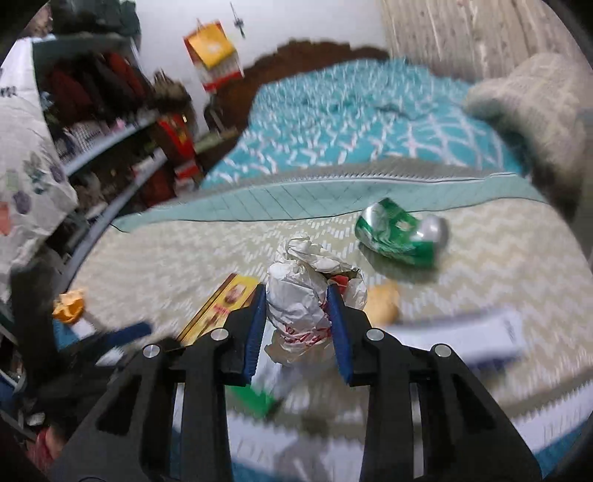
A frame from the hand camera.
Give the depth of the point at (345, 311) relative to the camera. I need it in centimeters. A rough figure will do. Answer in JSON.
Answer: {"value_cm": 9}
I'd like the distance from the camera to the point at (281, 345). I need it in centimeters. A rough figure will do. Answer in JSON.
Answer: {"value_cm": 11}
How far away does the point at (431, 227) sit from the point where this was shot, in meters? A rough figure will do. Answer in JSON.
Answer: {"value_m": 0.20}
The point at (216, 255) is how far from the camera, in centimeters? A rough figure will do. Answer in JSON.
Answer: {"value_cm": 34}
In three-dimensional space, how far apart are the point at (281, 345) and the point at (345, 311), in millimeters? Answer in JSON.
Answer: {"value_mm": 44}
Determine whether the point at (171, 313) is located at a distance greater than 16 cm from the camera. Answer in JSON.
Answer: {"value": true}
